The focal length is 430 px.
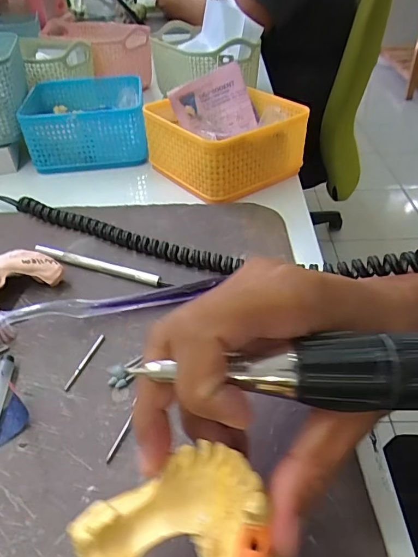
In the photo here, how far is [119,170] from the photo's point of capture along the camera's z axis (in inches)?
18.82

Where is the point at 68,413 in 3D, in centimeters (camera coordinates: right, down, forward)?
(-7.8, 7.5, 24.0)

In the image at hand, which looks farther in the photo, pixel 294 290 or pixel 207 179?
pixel 207 179

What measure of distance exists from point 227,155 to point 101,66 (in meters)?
0.368

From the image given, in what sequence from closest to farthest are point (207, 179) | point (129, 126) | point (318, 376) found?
point (318, 376), point (207, 179), point (129, 126)

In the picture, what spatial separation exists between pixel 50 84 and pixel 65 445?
455 millimetres

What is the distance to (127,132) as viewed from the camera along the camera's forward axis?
456 millimetres

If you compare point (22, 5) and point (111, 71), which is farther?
point (22, 5)

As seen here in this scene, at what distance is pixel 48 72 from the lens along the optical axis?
547mm

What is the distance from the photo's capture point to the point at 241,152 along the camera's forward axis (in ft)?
1.283

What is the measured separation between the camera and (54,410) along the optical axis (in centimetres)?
24.1

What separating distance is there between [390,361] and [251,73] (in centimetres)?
55.8

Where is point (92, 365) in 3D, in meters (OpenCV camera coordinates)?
(-0.072, 0.054, 0.264)

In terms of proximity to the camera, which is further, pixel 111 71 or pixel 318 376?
pixel 111 71

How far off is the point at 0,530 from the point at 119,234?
0.225m

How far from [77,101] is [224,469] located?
0.500 meters

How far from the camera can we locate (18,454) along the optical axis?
22.1 centimetres

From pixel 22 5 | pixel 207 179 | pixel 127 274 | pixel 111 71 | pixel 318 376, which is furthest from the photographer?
pixel 22 5

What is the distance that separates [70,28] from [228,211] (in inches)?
21.77

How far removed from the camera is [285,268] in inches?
6.34

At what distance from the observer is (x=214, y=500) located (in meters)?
0.157

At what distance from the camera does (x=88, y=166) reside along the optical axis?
47.3cm

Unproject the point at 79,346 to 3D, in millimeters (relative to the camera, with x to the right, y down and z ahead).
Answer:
(-84, 44, 277)
